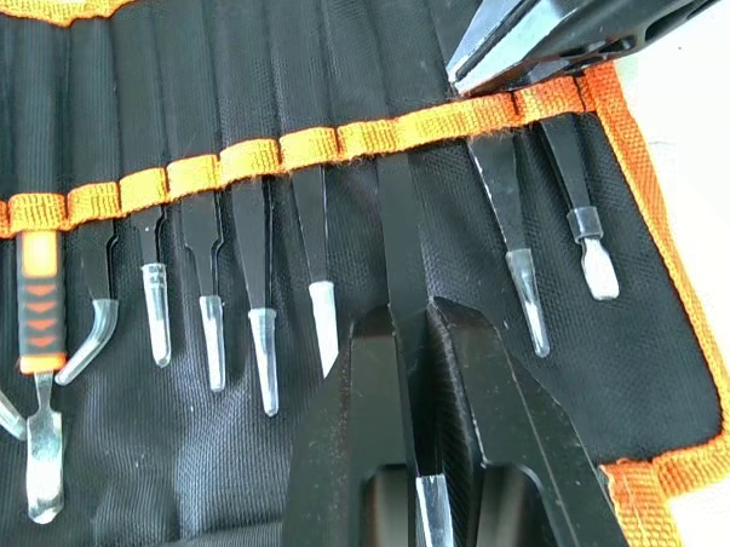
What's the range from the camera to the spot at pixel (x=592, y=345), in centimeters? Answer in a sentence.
Looking through the camera, the spot at pixel (x=592, y=345) is about 10.7 centimeters away.
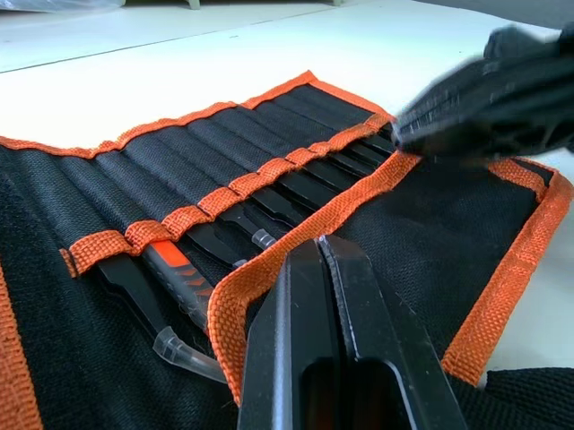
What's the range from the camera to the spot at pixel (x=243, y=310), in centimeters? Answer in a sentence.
Looking through the camera, the spot at pixel (x=243, y=310) is about 9.0 centimeters away.
